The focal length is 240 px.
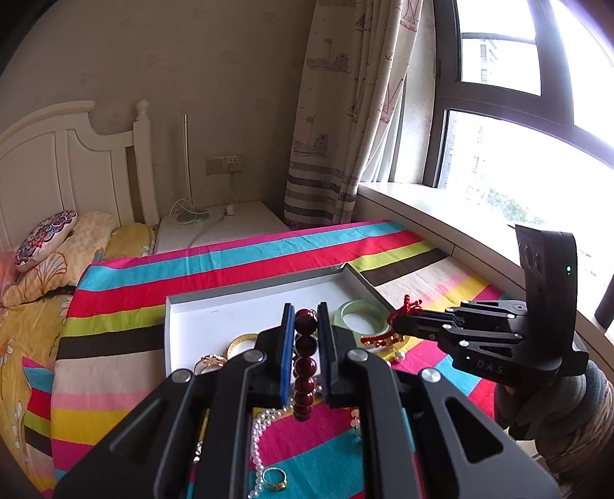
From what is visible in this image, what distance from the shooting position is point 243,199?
3.804 ft

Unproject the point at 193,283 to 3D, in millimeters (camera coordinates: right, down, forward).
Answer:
(-190, 53, 366)

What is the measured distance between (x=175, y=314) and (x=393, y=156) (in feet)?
2.914

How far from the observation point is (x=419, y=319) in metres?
0.174

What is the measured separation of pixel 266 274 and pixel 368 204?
1.644 feet

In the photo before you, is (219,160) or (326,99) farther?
(219,160)

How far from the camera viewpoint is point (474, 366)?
0.111 m

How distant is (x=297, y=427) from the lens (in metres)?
0.185

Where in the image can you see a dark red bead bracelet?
[305,365]

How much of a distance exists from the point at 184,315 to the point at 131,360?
105mm

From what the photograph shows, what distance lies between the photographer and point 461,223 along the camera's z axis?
1.761 feet

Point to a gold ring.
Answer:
(275, 479)

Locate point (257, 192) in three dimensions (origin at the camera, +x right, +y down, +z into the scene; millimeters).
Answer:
(-251, -313, 1181)

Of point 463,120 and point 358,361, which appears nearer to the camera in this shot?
point 358,361

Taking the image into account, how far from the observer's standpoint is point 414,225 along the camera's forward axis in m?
0.614

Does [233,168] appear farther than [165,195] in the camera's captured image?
Yes

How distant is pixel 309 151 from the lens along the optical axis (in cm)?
88.0

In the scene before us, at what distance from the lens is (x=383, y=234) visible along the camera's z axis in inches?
23.28
